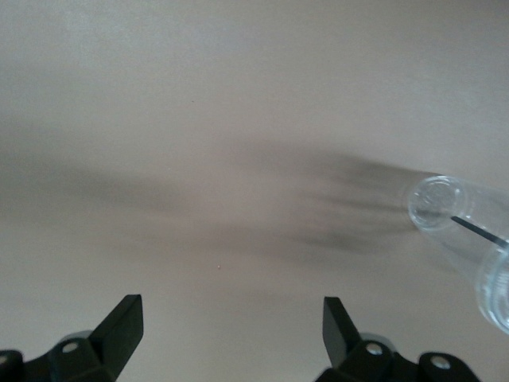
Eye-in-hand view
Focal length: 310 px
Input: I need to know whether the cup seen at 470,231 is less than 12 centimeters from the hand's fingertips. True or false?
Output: False.
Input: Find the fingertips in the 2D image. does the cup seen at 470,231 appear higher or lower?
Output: Higher.
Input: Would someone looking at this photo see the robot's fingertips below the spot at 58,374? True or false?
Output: False.
